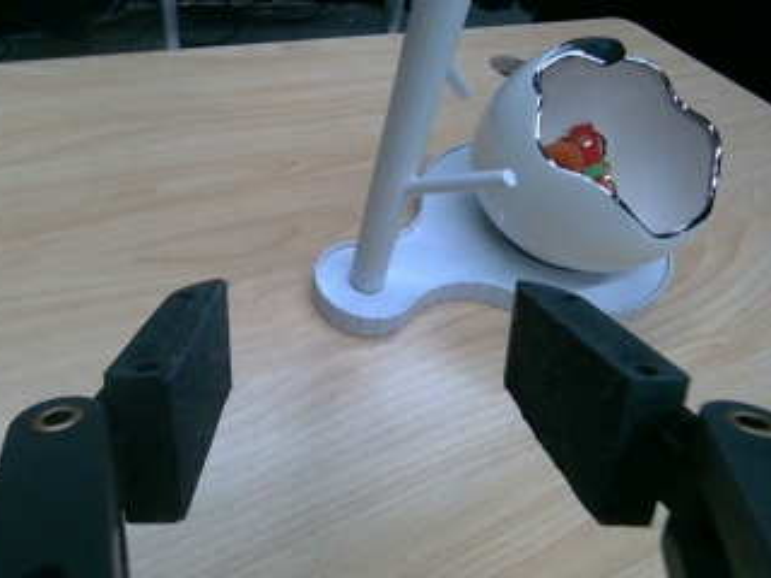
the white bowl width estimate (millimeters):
126
